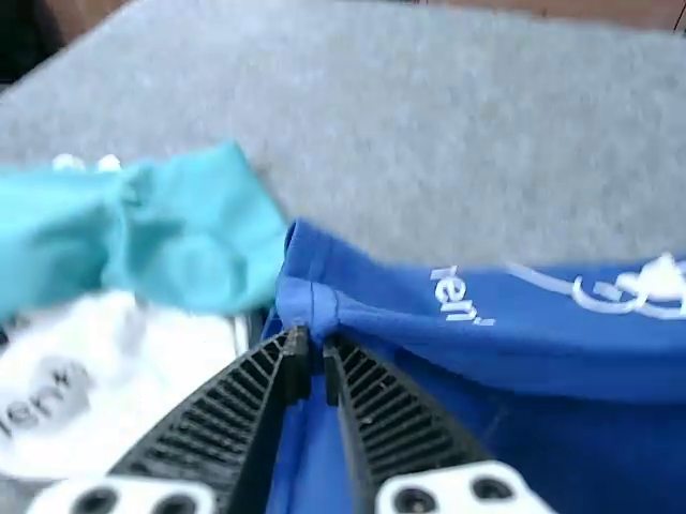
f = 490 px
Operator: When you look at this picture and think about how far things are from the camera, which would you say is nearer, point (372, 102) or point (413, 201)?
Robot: Point (413, 201).
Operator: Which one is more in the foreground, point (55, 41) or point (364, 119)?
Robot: Point (364, 119).
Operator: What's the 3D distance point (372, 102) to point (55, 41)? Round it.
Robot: 188 centimeters.
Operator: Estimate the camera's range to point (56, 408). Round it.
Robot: 22 centimeters.
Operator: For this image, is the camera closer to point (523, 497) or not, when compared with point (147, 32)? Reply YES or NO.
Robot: YES.
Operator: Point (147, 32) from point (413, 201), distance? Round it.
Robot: 31 centimeters.
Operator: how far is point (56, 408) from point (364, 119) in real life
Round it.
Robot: 25 centimeters.
